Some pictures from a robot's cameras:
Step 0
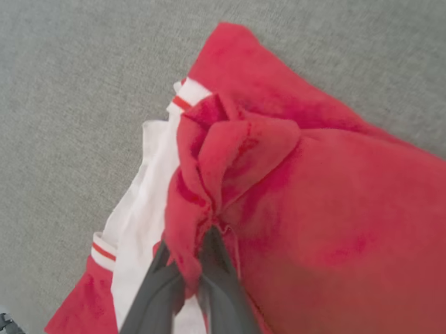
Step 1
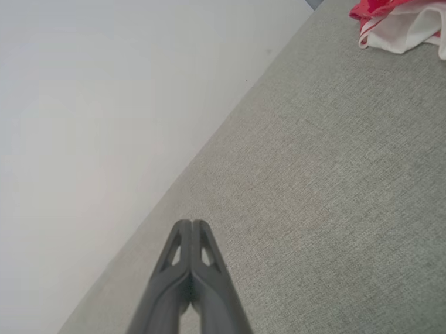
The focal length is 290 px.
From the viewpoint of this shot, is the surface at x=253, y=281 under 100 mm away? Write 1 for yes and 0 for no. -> 0
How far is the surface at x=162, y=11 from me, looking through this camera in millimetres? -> 500
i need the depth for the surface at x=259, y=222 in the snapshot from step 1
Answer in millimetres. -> 239
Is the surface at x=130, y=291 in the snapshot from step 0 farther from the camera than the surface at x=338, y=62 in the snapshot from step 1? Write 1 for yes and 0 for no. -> 0
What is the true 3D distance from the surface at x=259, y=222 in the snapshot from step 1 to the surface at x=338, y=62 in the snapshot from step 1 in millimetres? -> 162
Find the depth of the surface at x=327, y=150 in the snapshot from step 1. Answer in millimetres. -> 225
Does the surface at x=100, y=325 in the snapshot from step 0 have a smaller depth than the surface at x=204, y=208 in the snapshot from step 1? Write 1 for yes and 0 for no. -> 1
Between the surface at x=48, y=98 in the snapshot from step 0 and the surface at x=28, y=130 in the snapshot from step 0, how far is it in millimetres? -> 26
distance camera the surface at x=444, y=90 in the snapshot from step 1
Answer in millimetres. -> 182
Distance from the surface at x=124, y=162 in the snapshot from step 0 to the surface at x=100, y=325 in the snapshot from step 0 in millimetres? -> 88
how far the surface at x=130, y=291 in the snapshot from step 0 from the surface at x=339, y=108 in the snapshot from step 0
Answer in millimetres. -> 124
